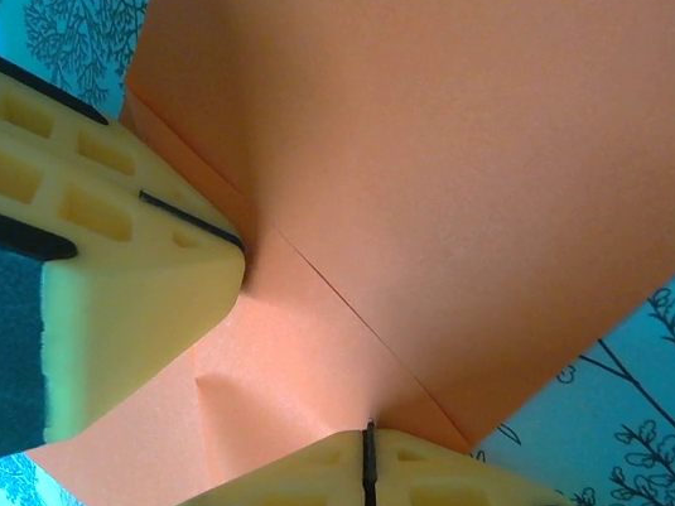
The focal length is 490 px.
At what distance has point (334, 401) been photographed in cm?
9.5

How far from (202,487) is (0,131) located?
0.325 ft

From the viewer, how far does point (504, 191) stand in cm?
6.8

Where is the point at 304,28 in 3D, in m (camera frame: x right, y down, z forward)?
(-0.005, -0.035, 0.079)

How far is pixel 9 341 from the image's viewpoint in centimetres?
6.3

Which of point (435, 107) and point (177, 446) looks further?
point (177, 446)

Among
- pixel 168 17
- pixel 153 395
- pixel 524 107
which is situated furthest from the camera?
pixel 153 395

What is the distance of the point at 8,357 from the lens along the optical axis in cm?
6.5

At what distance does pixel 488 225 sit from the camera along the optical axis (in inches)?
2.76

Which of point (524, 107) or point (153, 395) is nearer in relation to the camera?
point (524, 107)

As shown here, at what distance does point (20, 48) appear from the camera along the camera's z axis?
0.406 feet

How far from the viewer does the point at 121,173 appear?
9.3 cm

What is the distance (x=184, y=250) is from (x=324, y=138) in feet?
0.10

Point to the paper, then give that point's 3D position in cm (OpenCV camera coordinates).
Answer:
[486, 165], at (2.1, -1.2, 6.8)

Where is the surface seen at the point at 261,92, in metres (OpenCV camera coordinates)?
(-0.013, -0.028, 0.087)

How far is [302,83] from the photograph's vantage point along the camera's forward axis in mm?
82

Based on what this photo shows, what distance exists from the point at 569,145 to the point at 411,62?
0.03 metres

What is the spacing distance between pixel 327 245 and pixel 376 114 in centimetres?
2.4
